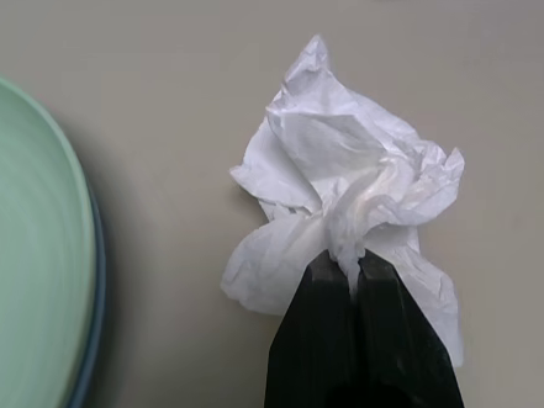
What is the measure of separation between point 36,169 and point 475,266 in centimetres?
14.4

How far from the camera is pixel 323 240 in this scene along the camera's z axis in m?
0.122

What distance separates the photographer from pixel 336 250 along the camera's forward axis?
112 mm

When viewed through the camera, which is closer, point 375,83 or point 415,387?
point 415,387

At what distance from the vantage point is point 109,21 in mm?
228

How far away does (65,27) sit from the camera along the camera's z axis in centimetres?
22.8

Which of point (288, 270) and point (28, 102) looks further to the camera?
point (28, 102)

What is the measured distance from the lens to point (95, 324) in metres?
0.131

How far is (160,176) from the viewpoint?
0.180 metres

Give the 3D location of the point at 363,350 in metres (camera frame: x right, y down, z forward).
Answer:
(0.016, 0.025, 0.081)

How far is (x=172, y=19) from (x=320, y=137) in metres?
0.131

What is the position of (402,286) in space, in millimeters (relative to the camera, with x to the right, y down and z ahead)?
(26, 17, 95)

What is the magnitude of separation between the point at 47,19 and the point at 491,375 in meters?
0.238

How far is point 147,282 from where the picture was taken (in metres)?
0.159

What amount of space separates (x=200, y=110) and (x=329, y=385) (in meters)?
0.144

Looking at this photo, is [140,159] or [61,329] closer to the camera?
[61,329]

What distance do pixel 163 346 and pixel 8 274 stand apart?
0.169 ft

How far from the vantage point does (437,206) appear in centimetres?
11.9

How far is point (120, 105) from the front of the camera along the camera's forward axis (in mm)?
201

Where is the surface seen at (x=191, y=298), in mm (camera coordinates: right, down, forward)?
(-25, 30, 155)

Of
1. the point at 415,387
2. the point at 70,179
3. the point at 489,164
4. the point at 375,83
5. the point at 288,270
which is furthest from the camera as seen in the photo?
the point at 375,83

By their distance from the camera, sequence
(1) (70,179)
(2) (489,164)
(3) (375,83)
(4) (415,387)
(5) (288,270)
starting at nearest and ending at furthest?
(4) (415,387)
(5) (288,270)
(1) (70,179)
(2) (489,164)
(3) (375,83)
